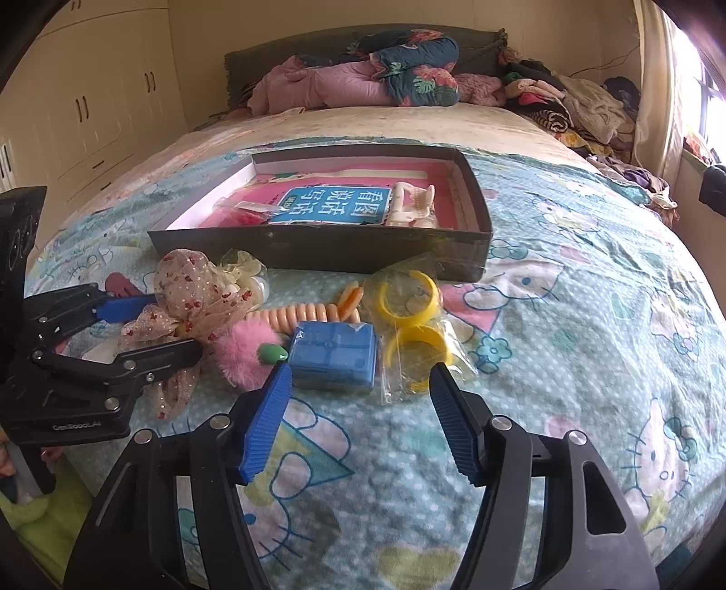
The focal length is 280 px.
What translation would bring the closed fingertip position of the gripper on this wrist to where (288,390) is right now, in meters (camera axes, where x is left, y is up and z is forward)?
(0.032, -0.003, -0.017)

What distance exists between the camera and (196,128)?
1892 mm

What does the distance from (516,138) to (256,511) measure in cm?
86.1

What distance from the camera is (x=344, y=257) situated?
0.188 metres

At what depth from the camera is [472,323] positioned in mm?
158

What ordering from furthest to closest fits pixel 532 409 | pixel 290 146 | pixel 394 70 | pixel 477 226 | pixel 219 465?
pixel 394 70 > pixel 290 146 > pixel 477 226 > pixel 532 409 > pixel 219 465

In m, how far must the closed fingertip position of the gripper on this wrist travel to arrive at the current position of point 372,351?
0.014

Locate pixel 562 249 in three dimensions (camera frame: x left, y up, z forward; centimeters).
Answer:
(-17.9, 4.2, 19.6)

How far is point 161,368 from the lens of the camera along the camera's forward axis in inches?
4.56

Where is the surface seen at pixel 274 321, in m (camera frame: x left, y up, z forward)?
(0.051, -0.014, 0.160)

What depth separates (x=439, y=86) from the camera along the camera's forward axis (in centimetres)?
90.3

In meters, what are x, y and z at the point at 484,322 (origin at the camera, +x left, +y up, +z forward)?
(-0.075, -0.015, 0.157)

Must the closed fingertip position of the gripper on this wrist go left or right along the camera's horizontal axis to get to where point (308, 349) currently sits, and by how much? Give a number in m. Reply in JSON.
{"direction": "left", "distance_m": 0.027}

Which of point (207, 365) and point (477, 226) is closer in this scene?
point (207, 365)

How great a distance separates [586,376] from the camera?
11.9cm

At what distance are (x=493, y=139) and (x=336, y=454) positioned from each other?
0.712 metres

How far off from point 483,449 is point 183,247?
0.259 m

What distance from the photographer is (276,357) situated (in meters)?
0.130

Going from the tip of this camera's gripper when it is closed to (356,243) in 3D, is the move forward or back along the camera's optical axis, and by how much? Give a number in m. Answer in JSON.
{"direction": "forward", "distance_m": 0.049}

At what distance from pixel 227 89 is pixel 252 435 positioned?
2.637 m

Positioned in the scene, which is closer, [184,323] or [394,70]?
[184,323]

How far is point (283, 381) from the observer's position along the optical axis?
10.7 cm

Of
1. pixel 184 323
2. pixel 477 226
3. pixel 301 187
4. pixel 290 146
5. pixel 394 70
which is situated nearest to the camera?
pixel 184 323

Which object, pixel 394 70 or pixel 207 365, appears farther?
pixel 394 70

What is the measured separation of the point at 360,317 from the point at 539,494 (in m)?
0.141

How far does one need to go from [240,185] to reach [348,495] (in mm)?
392

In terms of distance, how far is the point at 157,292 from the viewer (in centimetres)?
14.7
